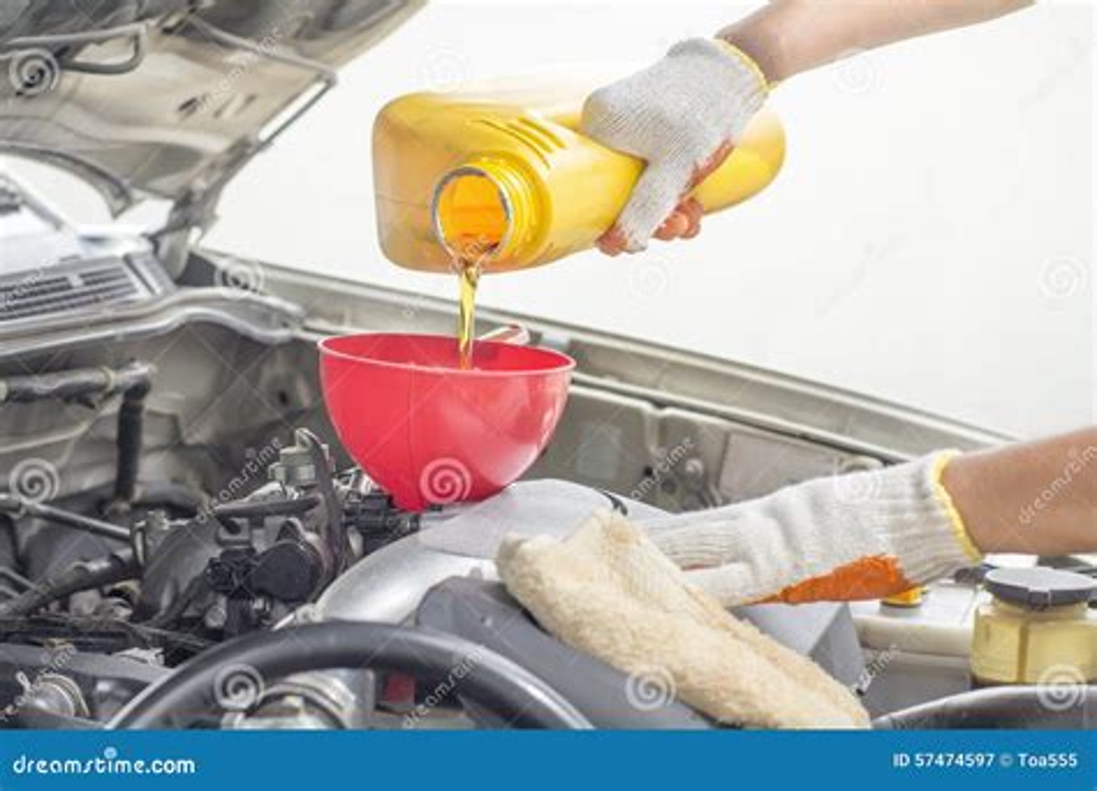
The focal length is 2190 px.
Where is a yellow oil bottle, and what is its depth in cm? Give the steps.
Position in the image: (517, 179)
Edges: (378, 183), (776, 169)
Apparent size = √((776 − 378)² + (183 − 169)²) = 398 px
Physical size ≈ 29.9 cm
Distance from the camera = focal length × physical size / apparent size = 2190 × 29.9 / 398 = 164.5 cm
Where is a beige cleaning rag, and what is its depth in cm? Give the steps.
Position in the image: (667, 630)
Edges: (505, 542), (862, 727)
Apparent size = √((862 − 505)² + (727 − 542)²) = 402 px
Physical size ≈ 23.3 cm
Distance from the camera = focal length × physical size / apparent size = 2190 × 23.3 / 402 = 126.9 cm
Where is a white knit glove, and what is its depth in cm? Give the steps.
Position in the image: (825, 537)
Edges: (660, 549), (961, 521)
Apparent size = √((961 − 660)² + (549 − 521)²) = 302 px
Physical size ≈ 20.0 cm
Distance from the camera = focal length × physical size / apparent size = 2190 × 20.0 / 302 = 145.0 cm
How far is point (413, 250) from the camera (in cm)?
177.4
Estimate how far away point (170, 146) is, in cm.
209.3
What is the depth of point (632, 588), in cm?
132.4
